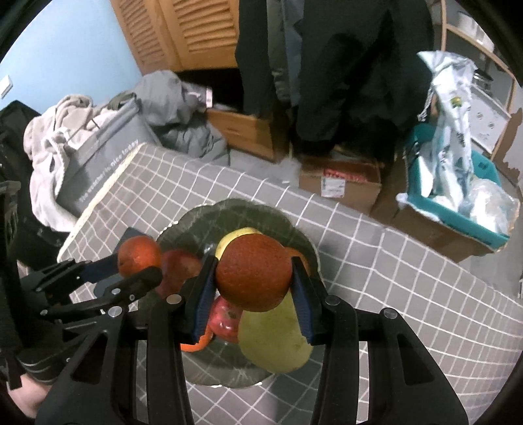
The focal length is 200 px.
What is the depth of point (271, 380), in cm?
17.7
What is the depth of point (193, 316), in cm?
6.6
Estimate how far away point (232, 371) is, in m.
0.199
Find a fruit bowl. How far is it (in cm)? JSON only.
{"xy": [195, 365], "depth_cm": 20.9}
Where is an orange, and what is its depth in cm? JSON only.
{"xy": [253, 272], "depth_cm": 9.2}
